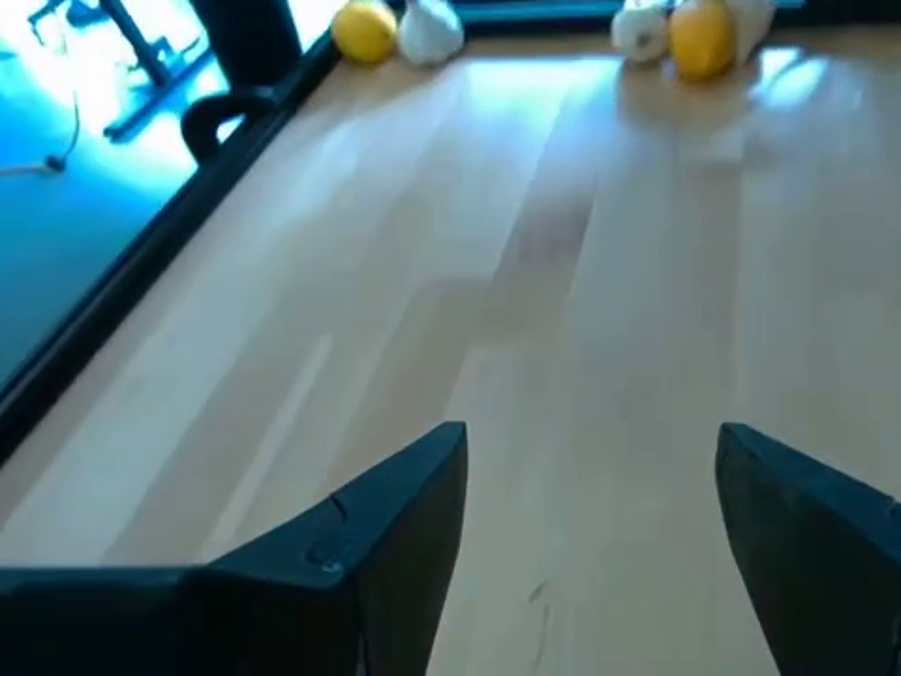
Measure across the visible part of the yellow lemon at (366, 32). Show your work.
Physical span: about 6.1 cm
Edges: (331, 32), (395, 32)
Span in pixels = 395 - 331 = 64 px
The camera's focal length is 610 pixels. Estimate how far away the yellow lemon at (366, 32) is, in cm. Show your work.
Depth = focal length * physical span / span in pixels = 610 * 6.1 / 64 = 58.1 cm
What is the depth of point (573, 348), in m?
0.33
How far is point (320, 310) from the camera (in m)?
0.37
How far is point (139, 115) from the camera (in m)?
2.38
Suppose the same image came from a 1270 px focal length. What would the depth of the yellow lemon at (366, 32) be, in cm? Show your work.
Depth = focal length * physical span / span in pixels = 1270 * 6.1 / 64 = 121.0 cm
